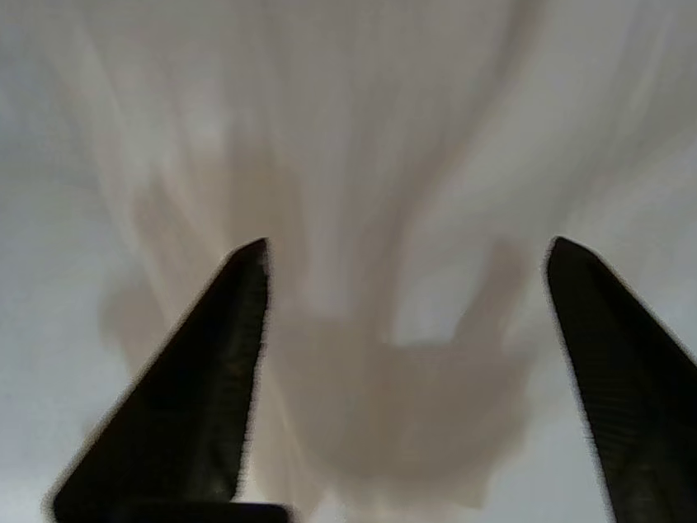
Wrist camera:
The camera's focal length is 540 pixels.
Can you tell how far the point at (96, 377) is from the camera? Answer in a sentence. The depth is 0.281 m.
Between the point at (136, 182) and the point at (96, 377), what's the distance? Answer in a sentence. The distance is about 0.112 m.
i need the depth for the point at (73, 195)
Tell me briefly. Depth: 0.312 m.
